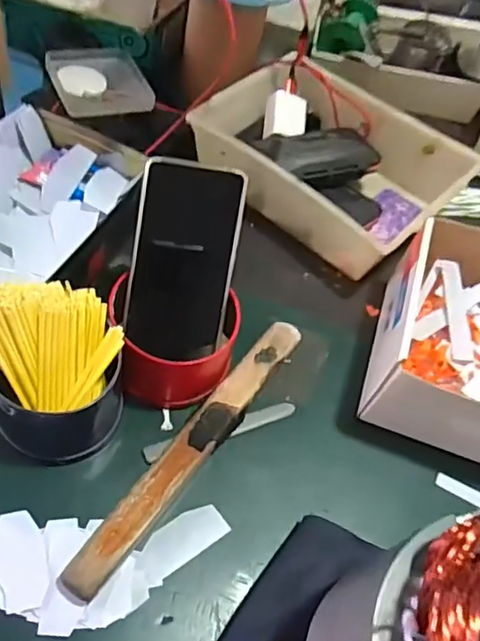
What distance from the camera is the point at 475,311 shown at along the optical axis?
51.3cm

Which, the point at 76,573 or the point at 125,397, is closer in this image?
the point at 76,573

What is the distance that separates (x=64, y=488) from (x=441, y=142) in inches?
19.53

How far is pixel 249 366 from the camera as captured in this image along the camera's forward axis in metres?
0.473

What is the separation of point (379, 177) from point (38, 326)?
0.432 m

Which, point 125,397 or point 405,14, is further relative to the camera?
point 405,14

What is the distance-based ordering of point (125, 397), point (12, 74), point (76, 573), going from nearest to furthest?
point (76, 573)
point (125, 397)
point (12, 74)

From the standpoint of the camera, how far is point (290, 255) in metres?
0.597

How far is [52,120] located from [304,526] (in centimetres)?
44.0

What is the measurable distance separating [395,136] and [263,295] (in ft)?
0.785

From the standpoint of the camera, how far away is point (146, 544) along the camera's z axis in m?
0.391

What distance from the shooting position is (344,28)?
2.532 ft

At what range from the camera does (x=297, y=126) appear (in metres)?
0.667

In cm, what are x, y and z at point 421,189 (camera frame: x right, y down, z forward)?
(18.1, -12.9, 66.7)

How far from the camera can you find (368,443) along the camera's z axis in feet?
1.565

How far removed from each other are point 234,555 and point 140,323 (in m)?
0.191

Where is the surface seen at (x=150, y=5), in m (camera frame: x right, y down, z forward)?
(-0.110, -0.345, 0.689)

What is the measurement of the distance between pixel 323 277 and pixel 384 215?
110 millimetres

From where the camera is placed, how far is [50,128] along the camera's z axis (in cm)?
56.9

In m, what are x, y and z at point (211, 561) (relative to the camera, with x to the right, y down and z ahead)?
(-0.022, 0.175, 0.396)

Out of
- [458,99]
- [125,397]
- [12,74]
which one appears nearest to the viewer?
[125,397]

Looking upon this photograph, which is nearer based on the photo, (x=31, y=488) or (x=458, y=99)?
(x=31, y=488)

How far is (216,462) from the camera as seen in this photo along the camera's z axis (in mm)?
444
